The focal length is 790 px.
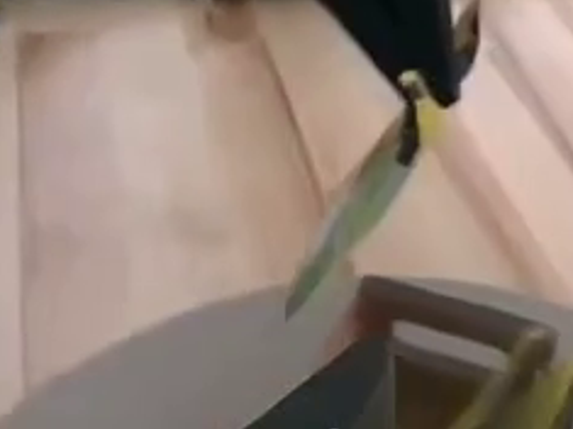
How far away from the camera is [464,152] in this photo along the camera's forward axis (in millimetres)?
422

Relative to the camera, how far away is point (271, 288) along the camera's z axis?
351 mm

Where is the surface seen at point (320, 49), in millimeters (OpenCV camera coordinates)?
(23, -100, 490)

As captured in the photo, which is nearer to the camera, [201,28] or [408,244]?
[408,244]

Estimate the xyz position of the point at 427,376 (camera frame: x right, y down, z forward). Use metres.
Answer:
(0.051, 0.058, 0.277)

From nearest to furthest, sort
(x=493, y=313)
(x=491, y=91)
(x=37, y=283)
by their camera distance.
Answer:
1. (x=493, y=313)
2. (x=37, y=283)
3. (x=491, y=91)

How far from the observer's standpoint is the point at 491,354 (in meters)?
0.250

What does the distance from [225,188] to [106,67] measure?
0.121 metres

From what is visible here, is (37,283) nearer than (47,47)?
Yes

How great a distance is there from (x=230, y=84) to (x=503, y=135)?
6.18 inches

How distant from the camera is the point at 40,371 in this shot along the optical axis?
32.2 cm

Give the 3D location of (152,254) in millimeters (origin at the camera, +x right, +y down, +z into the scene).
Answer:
(-57, 18, 366)

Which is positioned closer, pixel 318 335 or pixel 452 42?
pixel 452 42

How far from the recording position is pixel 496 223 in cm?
38.3

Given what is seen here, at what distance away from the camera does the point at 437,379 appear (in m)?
0.275

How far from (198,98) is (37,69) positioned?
0.089 metres

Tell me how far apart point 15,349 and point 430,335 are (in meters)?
0.165

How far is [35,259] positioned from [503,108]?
0.861 feet

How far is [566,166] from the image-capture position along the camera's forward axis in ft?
1.364

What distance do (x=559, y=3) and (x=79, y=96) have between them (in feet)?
1.080

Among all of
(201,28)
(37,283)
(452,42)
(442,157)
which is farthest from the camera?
(201,28)

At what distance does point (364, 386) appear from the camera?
85 mm

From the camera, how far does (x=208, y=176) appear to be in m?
0.405
